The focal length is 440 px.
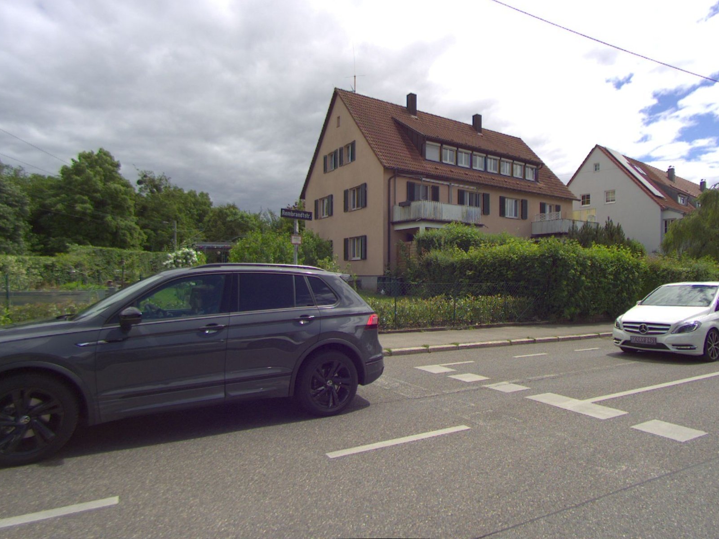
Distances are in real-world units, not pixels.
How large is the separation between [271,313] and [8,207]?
202 ft

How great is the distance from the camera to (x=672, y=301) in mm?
8950

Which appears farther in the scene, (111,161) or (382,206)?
(111,161)

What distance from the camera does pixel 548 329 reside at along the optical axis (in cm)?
1236

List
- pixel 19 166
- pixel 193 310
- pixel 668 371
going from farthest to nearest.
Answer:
pixel 19 166
pixel 668 371
pixel 193 310

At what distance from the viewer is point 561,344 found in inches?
399

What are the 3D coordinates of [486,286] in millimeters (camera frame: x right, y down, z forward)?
(4692, 607, 16043)

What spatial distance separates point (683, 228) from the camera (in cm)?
2533

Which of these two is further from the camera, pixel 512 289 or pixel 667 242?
pixel 667 242

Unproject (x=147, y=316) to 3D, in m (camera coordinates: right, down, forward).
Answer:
(-1.87, 0.40, 4.04)

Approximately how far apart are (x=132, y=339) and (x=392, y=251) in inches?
806

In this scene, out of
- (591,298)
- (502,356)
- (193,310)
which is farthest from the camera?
(591,298)

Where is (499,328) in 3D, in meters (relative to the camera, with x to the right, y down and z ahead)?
(4.05, 1.62, 12.48)

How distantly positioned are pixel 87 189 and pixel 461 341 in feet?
225

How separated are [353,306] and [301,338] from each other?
0.79 meters

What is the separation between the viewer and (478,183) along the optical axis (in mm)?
27560

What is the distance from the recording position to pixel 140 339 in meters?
4.19

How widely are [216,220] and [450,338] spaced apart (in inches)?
1553

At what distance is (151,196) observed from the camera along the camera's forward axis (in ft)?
261

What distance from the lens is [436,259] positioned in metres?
18.6

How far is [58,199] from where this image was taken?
62.2m

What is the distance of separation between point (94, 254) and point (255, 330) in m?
23.4

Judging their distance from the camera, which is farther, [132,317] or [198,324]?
[198,324]
